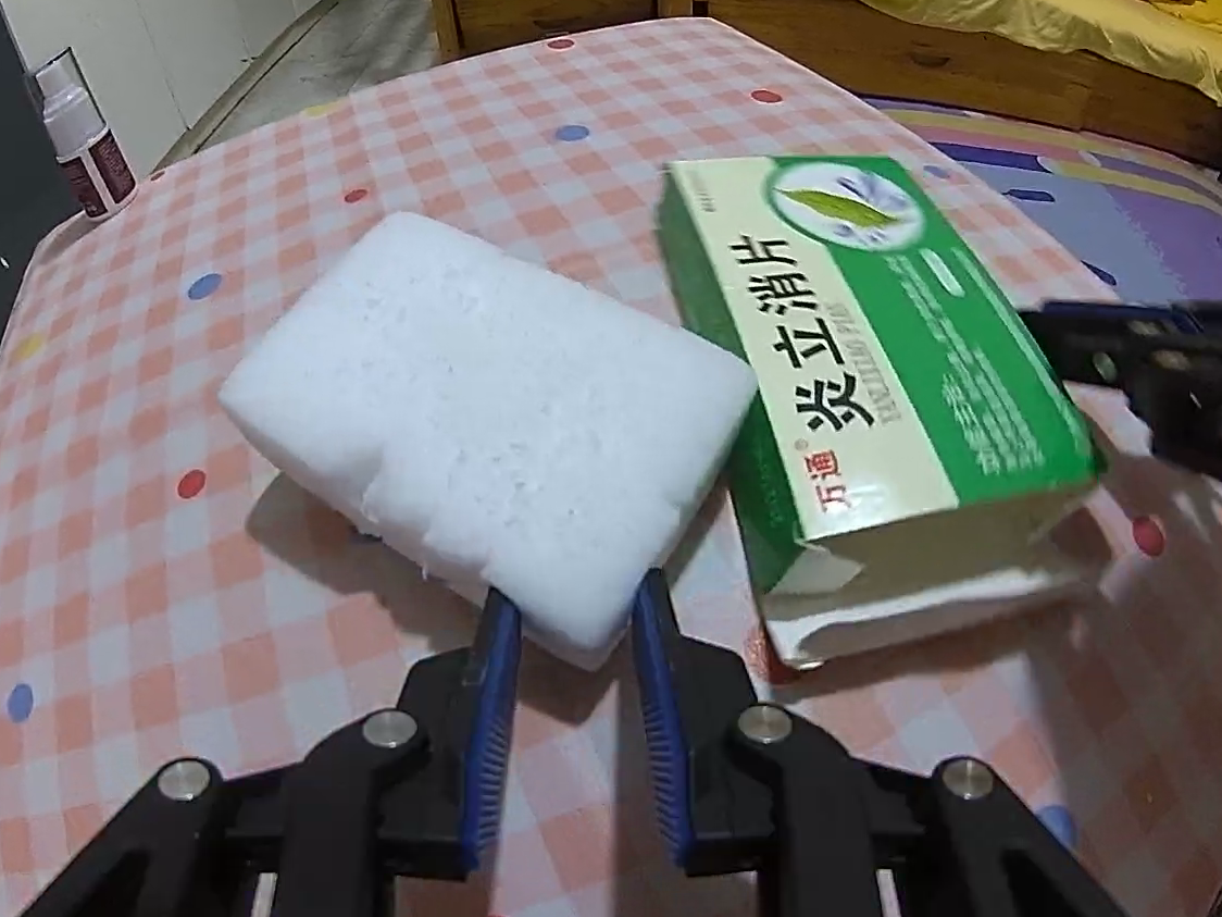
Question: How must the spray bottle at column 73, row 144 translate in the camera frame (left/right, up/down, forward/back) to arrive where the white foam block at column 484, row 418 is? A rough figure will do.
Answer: right: 23cm, down: 15cm, back: 11cm

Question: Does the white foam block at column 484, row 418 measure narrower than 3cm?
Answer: nope

